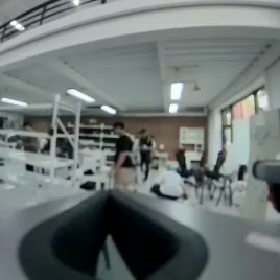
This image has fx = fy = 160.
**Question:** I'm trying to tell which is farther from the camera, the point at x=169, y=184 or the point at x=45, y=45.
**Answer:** point at x=169, y=184

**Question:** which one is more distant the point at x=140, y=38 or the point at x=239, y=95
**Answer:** point at x=239, y=95

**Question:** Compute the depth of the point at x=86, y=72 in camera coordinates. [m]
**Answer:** 3.08

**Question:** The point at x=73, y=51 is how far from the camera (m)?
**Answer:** 1.78

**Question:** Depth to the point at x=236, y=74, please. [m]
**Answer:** 3.29

